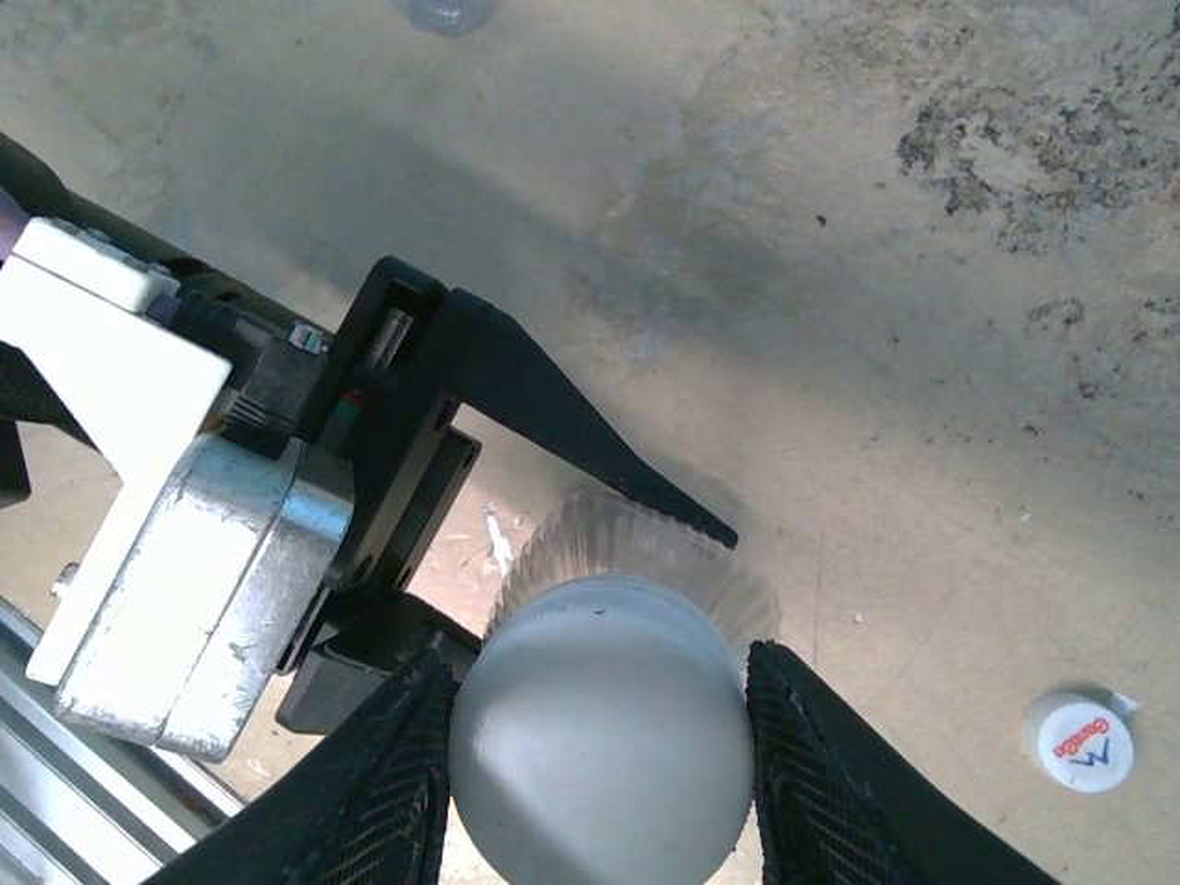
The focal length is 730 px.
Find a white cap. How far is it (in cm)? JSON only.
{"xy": [1075, 738], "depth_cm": 25.4}
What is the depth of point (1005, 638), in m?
0.27
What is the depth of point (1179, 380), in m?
0.27
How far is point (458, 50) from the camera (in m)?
0.33
